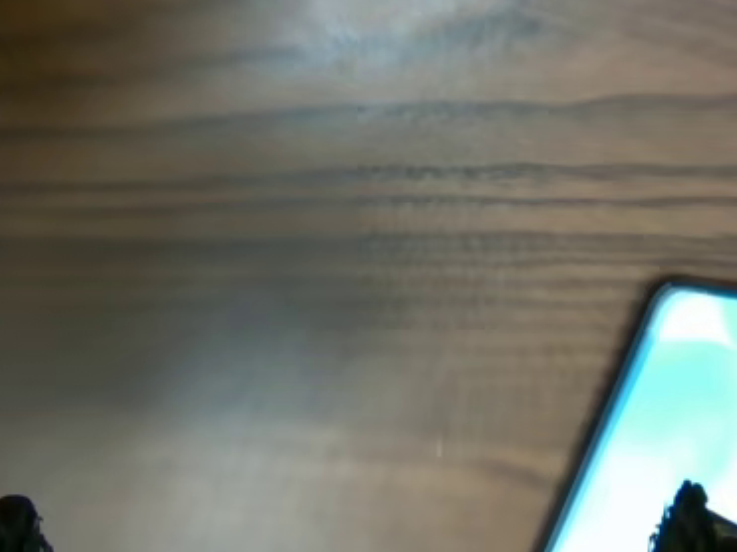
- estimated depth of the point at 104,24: 134 mm
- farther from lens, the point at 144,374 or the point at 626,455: The point at 626,455
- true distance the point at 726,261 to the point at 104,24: 174 mm
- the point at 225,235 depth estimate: 156 mm
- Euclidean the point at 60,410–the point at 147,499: 37 mm
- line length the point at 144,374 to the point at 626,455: 148 mm
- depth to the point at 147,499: 181 mm
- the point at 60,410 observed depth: 165 mm
